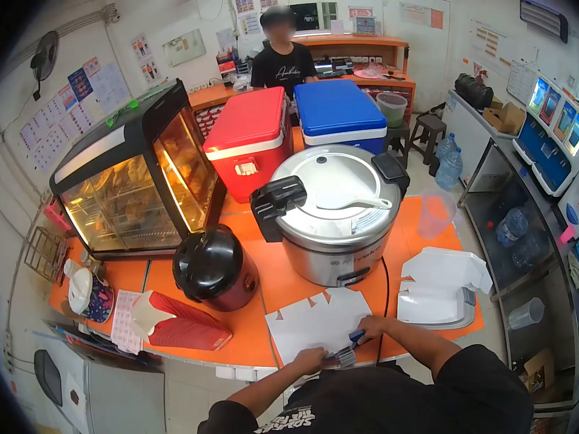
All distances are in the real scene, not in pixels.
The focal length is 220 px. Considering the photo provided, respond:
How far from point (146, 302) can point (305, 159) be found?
57.7 cm

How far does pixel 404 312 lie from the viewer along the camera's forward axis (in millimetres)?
655

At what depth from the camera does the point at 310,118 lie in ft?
2.498

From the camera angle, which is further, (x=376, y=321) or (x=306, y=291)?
(x=306, y=291)

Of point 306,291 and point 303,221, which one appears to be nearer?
point 303,221

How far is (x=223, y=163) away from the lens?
86.6cm

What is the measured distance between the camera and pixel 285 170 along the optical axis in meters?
0.649

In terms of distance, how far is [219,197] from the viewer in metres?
1.085

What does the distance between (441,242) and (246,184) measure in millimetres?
868

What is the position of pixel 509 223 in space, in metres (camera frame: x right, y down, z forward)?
(1.737, 0.033, 1.108)

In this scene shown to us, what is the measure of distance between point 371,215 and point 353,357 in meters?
0.448

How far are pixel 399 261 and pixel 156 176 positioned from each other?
0.929 meters

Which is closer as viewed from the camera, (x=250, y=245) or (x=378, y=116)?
(x=378, y=116)

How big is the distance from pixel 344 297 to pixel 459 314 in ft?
1.384

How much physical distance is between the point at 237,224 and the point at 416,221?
0.842 meters

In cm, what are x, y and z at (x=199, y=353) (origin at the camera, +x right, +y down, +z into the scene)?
(-39.8, 57.6, 76.2)

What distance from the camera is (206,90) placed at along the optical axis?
2575 millimetres

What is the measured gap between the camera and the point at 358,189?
54.6cm

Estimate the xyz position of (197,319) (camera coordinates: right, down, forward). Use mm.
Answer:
(-235, 252, 481)

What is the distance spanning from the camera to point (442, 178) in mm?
1830

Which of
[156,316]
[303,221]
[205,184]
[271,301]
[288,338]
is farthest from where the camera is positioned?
[205,184]

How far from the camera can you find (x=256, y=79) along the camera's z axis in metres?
1.303

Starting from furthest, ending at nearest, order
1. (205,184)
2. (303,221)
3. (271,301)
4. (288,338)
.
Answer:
(205,184), (271,301), (288,338), (303,221)
